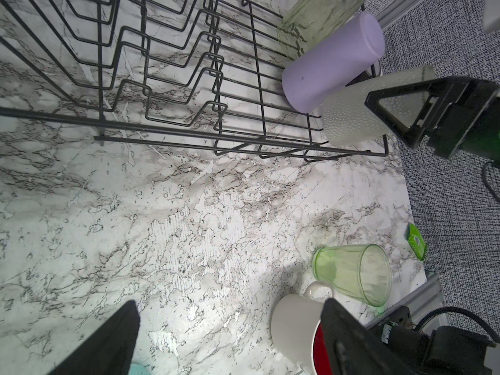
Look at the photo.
**From the camera's view, does the gripper sit left or right of the cup?**
left

**moving the gripper 2in forward: do the fingertips end up short of the cup? Yes or no?**
yes

**Assuming the gripper stays put, which way should the handle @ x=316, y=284 be moved to align with it? Answer left or right.**
left

**Would the fingertips stop short of being level with the handle if the gripper moved 10in the way it points? Yes or no?**
no

